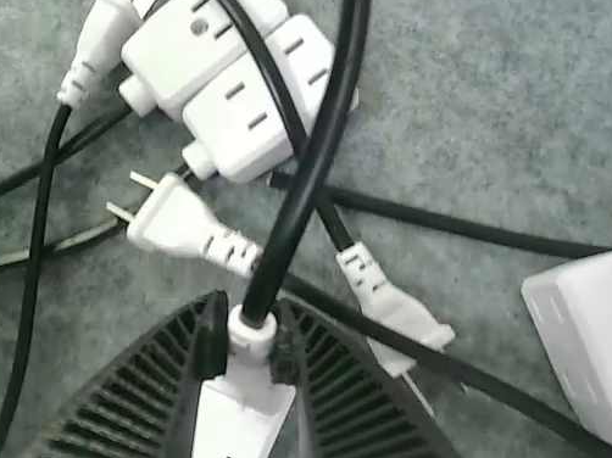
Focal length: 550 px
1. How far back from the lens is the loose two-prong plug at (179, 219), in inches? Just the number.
6.7
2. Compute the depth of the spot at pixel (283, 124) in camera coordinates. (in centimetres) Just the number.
16.6
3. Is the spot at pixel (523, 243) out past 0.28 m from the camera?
Nope
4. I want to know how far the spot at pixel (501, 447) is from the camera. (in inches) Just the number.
6.7
